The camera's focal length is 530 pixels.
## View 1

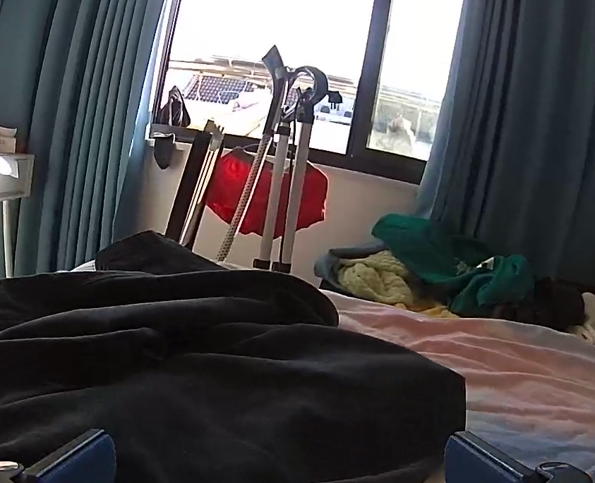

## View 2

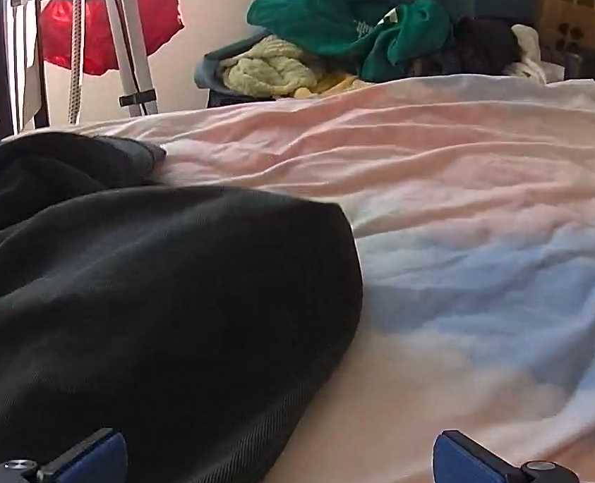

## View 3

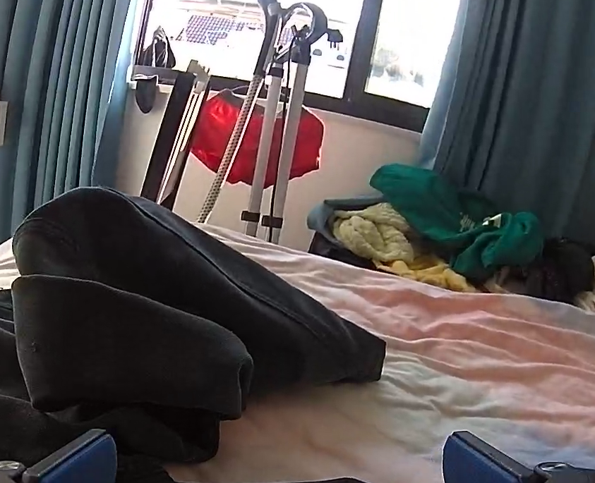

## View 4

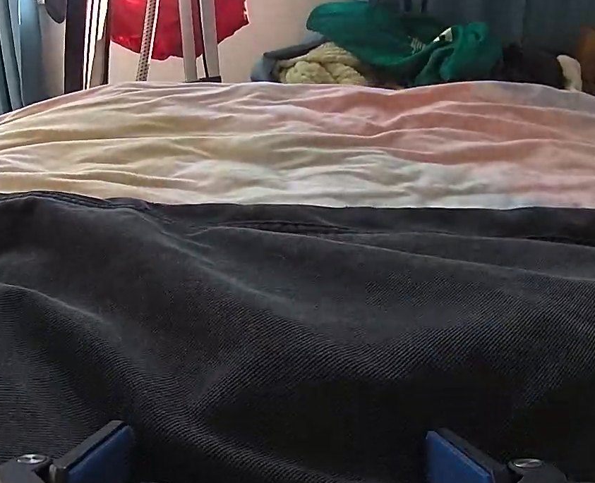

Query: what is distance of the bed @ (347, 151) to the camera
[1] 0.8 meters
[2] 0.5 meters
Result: 2
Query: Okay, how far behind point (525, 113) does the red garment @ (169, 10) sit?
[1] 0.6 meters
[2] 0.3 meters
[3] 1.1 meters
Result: 1
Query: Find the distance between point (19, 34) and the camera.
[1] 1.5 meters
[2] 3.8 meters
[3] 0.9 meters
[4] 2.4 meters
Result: 1
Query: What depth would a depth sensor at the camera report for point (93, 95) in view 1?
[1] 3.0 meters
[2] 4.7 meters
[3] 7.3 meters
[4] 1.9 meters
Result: 4
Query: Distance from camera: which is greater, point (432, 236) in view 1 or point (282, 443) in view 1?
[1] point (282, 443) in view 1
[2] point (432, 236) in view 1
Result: 2
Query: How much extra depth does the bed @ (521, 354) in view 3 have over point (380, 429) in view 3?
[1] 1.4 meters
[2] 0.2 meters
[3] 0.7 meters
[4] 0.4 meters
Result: 2
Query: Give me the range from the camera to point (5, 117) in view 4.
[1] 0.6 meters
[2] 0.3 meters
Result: 1
